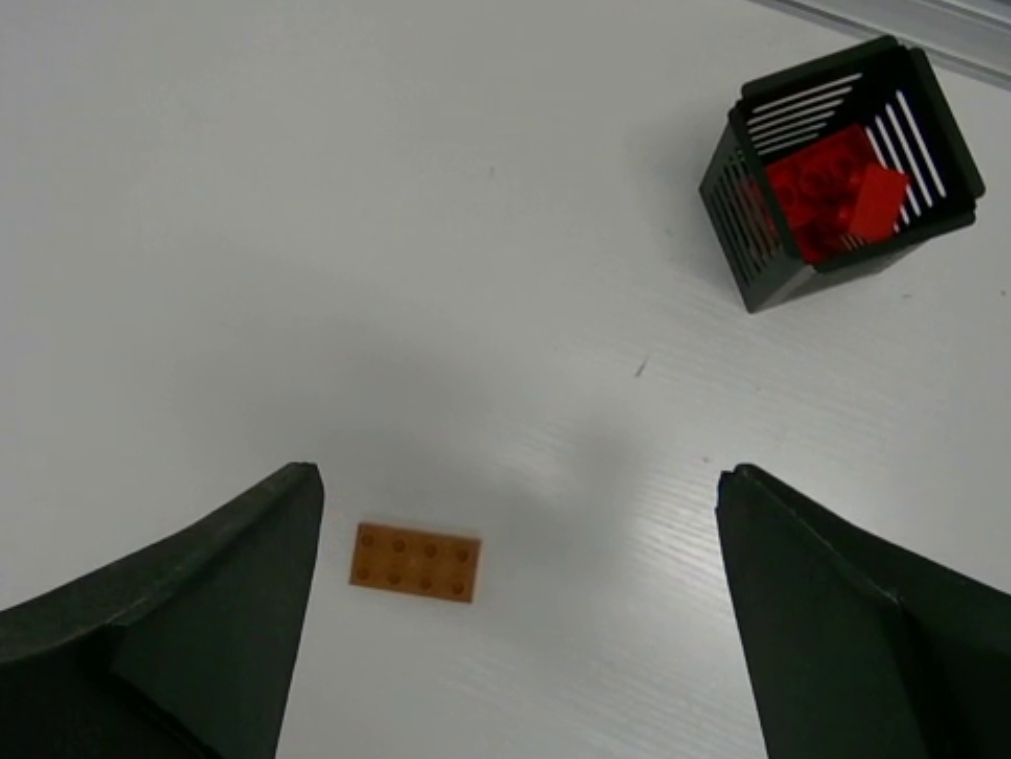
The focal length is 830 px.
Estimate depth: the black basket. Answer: Approximately 39 cm.
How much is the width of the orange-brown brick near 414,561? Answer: Approximately 3 cm.
